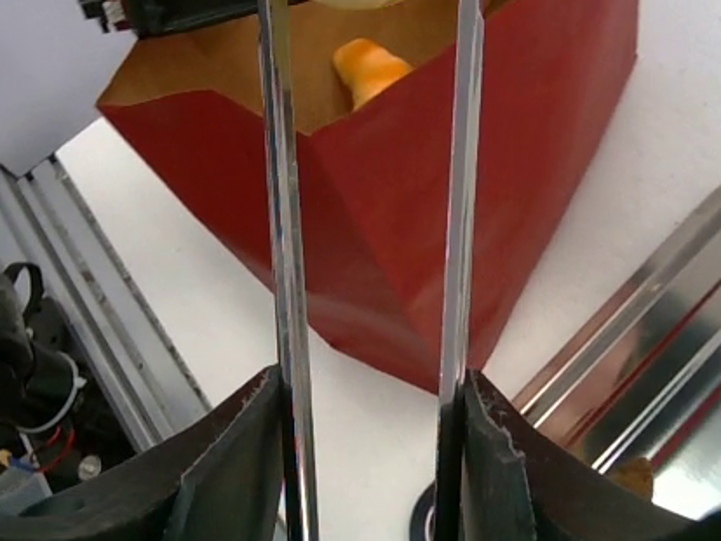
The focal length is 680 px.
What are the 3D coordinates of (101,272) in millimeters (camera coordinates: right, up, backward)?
(-233, -2, -632)

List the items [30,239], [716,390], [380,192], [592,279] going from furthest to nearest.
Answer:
[30,239]
[592,279]
[716,390]
[380,192]

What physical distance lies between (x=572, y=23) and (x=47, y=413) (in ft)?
1.50

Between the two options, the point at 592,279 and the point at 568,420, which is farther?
the point at 592,279

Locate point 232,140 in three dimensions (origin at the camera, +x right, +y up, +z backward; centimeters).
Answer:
(-5.0, 5.1, -27.4)

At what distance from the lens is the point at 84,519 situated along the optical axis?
6.9 cm

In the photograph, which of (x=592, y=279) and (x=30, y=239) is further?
(x=30, y=239)

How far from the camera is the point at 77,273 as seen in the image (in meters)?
0.64

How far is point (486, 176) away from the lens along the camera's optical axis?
308 mm

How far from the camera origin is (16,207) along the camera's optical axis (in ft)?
2.32

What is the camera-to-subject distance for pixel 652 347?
428 mm

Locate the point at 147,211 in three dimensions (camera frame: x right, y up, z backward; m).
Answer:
(-0.194, 0.053, -0.639)

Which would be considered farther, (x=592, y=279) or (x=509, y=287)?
(x=592, y=279)

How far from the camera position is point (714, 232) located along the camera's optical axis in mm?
448

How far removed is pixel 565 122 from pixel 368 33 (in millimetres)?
161

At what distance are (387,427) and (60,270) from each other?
0.37m

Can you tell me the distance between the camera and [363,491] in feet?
1.46

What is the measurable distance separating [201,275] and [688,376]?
38.3 cm

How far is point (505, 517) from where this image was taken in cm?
6.9

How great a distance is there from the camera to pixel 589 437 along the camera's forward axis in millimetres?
414

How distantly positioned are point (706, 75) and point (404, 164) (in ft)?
1.19

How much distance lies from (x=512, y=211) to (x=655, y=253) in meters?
0.16

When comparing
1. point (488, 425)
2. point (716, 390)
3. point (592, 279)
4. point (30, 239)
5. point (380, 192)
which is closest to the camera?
point (488, 425)
